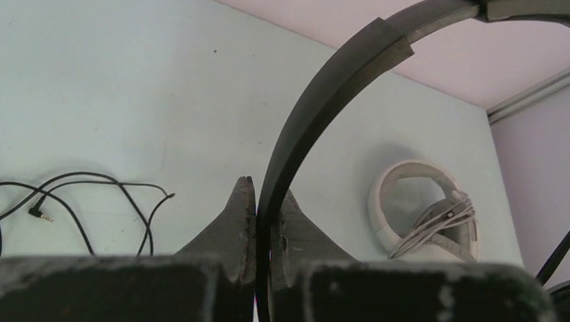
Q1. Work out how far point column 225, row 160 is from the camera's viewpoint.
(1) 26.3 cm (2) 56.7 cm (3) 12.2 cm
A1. (2)

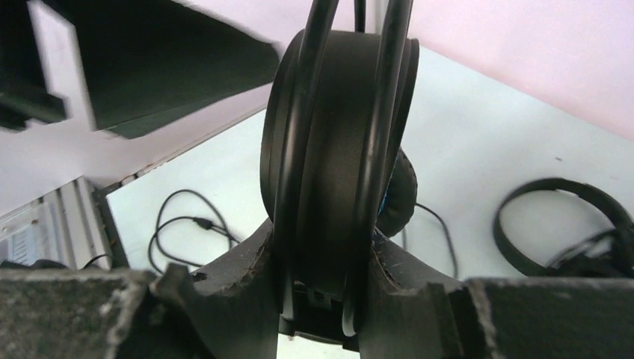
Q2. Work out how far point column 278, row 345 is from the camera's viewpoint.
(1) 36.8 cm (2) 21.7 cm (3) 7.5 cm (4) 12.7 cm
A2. (1)

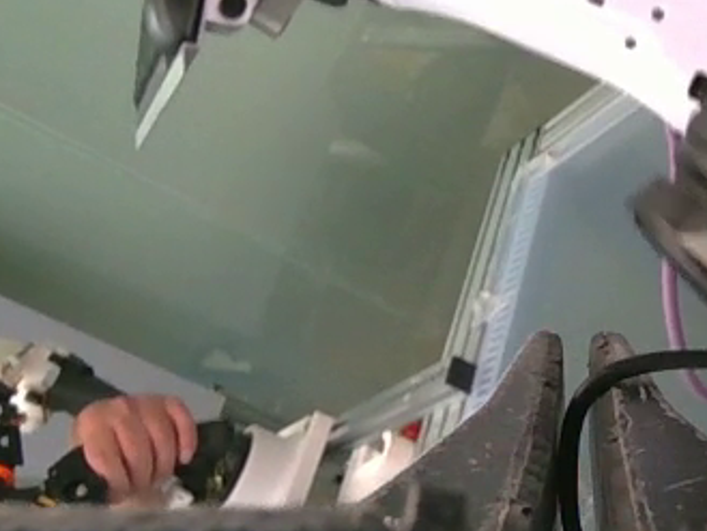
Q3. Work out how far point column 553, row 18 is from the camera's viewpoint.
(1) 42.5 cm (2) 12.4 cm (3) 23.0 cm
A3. (1)

